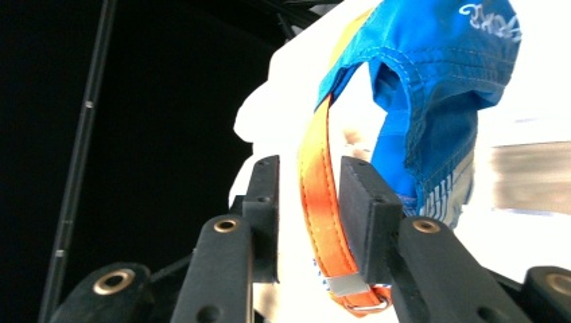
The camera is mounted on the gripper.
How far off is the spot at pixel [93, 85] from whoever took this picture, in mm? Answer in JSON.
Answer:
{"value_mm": 1082}
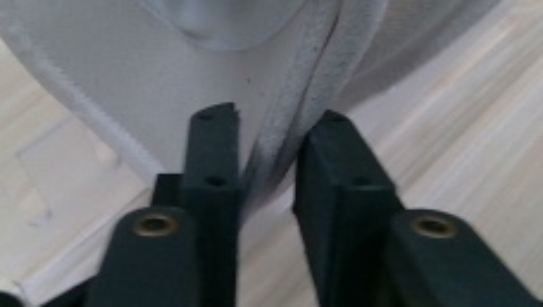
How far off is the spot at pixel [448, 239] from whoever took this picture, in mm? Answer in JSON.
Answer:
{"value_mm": 75}
